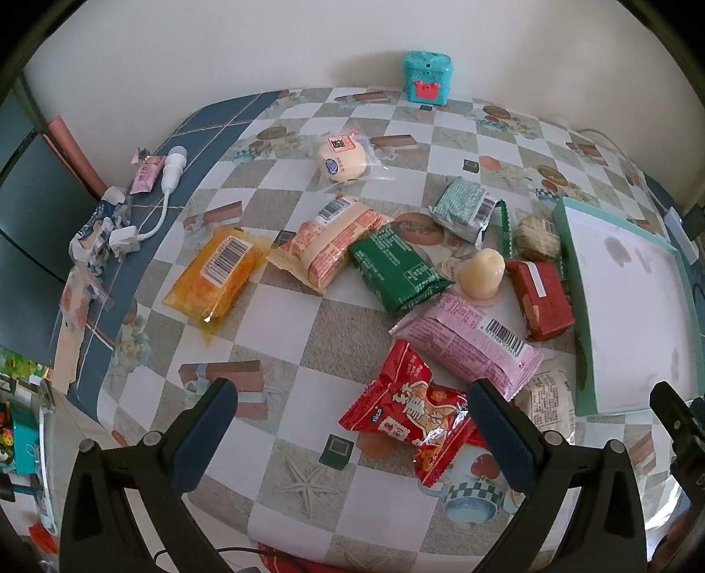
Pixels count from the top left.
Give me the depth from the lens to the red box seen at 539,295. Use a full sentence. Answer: The camera sees the red box seen at 539,295 at a depth of 18.6cm.
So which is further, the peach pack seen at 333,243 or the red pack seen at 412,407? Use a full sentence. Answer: Of the pair the peach pack seen at 333,243 and the red pack seen at 412,407, the one farther out is the peach pack.
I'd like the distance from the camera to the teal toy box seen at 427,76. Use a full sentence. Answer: From the viewpoint of this photo, the teal toy box seen at 427,76 is 30.7cm away.
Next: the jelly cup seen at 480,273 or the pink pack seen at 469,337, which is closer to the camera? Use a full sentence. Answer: When the jelly cup seen at 480,273 and the pink pack seen at 469,337 are compared by distance to the camera, the closer is the pink pack.
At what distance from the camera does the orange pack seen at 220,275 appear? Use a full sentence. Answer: In camera coordinates, the orange pack seen at 220,275 has a depth of 21.3cm.
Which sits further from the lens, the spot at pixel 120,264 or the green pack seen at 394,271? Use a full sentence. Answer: Between the green pack seen at 394,271 and the spot at pixel 120,264, the more distant from the lens is the spot at pixel 120,264.
